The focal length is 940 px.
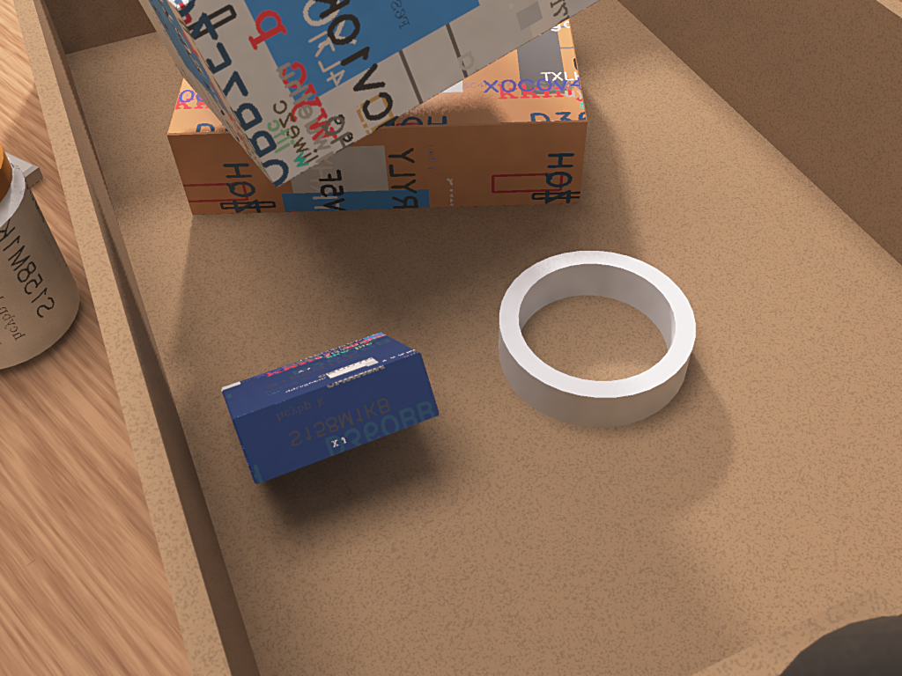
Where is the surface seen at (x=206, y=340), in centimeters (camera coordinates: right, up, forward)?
(-12.7, -0.1, 48.6)

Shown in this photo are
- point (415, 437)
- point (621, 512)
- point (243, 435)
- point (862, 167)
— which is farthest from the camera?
point (862, 167)

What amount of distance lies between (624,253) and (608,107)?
0.13 metres

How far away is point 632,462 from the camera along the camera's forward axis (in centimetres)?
43.2

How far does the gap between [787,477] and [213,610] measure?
0.27 meters

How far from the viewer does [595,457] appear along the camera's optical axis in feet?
1.42

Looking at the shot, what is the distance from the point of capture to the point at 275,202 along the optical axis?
542 millimetres

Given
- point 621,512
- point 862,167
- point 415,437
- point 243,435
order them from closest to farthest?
point 243,435 < point 621,512 < point 415,437 < point 862,167

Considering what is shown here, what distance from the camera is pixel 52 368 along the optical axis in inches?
18.94

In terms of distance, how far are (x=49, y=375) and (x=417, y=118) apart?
0.765ft

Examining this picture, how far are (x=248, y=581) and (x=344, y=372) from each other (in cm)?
9.8

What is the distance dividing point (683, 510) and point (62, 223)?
0.39m

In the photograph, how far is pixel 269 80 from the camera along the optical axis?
0.36 m

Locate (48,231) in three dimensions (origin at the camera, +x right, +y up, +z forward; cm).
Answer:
(-20.2, 5.3, 47.0)

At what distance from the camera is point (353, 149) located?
513 mm

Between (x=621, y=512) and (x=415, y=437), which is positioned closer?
(x=621, y=512)

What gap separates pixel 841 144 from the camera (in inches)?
20.43

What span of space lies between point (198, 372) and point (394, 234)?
0.447ft

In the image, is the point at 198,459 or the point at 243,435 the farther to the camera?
the point at 198,459

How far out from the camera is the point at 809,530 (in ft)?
1.34

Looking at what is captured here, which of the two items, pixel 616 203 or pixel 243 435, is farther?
pixel 616 203

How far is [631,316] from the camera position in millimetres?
489

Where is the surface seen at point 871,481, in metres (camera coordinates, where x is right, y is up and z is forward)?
(0.189, -0.065, 0.422)
